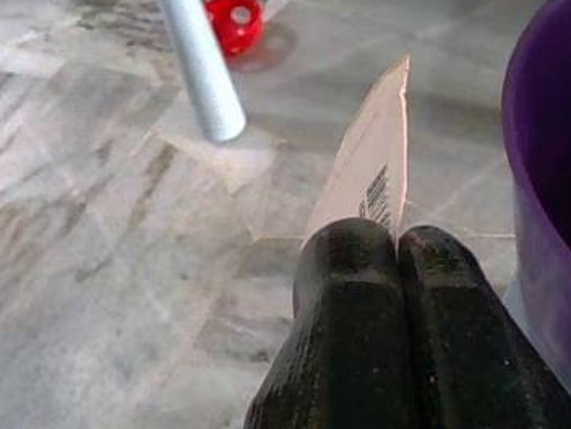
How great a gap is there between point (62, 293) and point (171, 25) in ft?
1.448

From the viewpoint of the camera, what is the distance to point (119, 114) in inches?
49.85

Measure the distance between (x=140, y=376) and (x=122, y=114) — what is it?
20.93 inches

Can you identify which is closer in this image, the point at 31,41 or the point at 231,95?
the point at 231,95

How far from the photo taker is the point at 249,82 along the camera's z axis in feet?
4.069

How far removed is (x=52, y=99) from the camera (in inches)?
52.55

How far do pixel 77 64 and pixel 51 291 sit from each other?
1.793 feet

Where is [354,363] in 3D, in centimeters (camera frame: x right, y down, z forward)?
(0.7, 1.4, 6.2)

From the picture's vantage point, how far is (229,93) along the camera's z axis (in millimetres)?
1094

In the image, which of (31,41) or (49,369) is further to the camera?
(31,41)

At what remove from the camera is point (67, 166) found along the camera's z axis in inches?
47.73

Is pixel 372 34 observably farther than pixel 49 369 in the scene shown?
Yes

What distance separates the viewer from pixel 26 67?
4.659 feet

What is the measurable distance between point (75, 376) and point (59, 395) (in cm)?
3.3

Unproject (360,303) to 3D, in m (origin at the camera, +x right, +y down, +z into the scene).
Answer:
(0.008, 0.009, 0.069)

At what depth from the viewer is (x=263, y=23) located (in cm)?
132.5

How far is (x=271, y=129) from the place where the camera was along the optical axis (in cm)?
115.8
